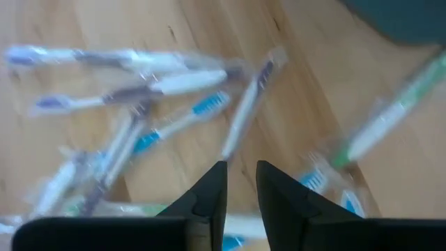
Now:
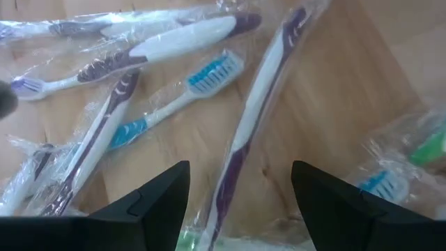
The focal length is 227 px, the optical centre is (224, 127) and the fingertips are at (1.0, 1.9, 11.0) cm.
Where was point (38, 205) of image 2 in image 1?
[78, 196]
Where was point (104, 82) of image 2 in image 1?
[123, 104]
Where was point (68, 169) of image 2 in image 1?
[102, 170]
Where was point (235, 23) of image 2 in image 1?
[226, 76]
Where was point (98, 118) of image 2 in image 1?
[123, 132]
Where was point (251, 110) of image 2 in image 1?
[235, 130]
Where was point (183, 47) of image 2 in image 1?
[190, 87]
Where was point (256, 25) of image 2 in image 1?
[239, 76]
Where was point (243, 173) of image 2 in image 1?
[228, 172]
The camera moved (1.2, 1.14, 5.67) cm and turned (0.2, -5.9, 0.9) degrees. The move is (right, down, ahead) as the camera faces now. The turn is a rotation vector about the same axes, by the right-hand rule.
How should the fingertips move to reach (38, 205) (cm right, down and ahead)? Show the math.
Match in image 1: (78, 196)
Lens distortion: small
Without the rotation = (78, 196) rotated by (-0.2, 5.9, -0.9) degrees = (110, 195)
Parallax in x = 110 - 38 = 72 px
Pixels from centre = 110 - 224 = -114 px
Depth = (focal length * move right - pixels from centre * move ahead) / parallax = (227 * 1.2 - (-114) * 5.67) / 72 = (272.4 - (-646.38)) / 72 = 918.78 / 72 = 12.8 cm
Right of the camera: about -10.7 cm
Down from the camera: about 4.5 cm
Offset = (right, down, depth) - fingertips = (-10.7, 4.5, 12.8) - (1.0, 1.9, 11.0) = (-11.7, 2.6, 1.8) cm
Between the fingers? no
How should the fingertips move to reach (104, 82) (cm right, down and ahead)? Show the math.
Match in image 1: (123, 104)
Lens distortion: small
Without the rotation = (123, 104) rotated by (-0.2, 5.9, -0.9) degrees = (150, 107)
Parallax in x = 150 - 104 = 46 px
Pixels from centre = 150 - 224 = -74 px
Depth = (focal length * move right - pixels from centre * move ahead) / parallax = (227 * 1.2 - (-74) * 5.67) / 46 = (272.4 - (-419.58)) / 46 = 691.98 / 46 = 15.0 cm
Right of the camera = (x - centre x) * depth / focal length = (104 - 224) * 15.0 / 227 = -7.9 cm
Down from the camera = (y - centre y) * depth / focal length = (82 - 127) * 15.0 / 227 = -3.0 cm
Offset = (right, down, depth) - fingertips = (-7.9, -3.0, 15.0) - (1.0, 1.9, 11.0) = (-8.9, -4.9, 4.0) cm
Between the fingers? no
